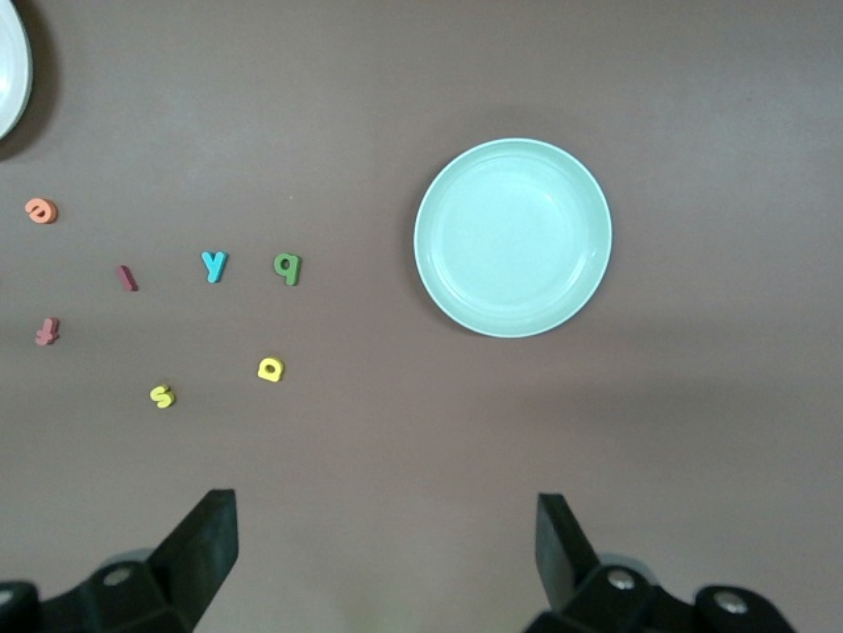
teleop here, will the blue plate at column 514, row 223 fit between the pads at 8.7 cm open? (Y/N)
N
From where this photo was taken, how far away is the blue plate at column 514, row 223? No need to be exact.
53 cm
